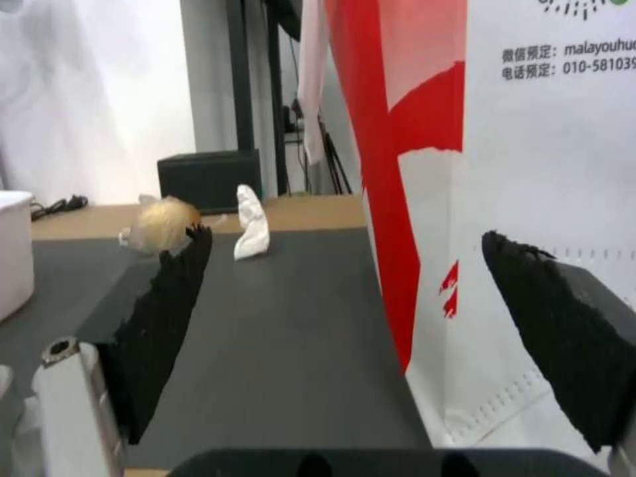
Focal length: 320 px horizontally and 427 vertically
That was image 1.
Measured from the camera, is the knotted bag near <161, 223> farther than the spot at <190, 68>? no
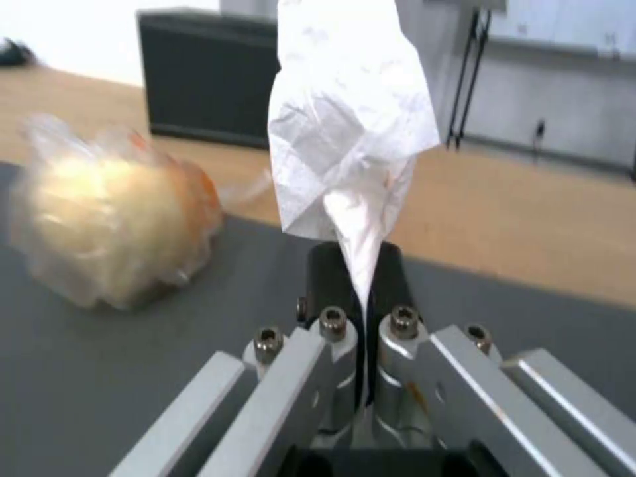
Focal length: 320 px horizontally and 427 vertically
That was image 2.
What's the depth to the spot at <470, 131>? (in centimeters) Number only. 248.4
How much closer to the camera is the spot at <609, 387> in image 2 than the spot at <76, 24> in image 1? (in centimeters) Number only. 58.7
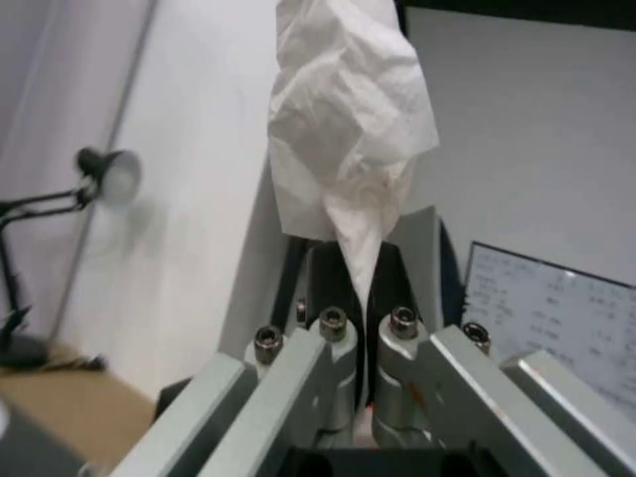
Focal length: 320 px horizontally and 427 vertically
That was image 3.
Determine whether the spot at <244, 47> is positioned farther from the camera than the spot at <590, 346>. no
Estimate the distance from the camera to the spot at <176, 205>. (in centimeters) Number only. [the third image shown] 92.3
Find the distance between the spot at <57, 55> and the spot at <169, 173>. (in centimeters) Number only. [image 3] 56.0
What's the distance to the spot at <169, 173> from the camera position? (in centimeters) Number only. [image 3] 94.3
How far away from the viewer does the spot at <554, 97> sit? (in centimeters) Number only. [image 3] 247.1
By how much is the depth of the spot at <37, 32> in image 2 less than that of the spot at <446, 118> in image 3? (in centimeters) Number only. 219.5
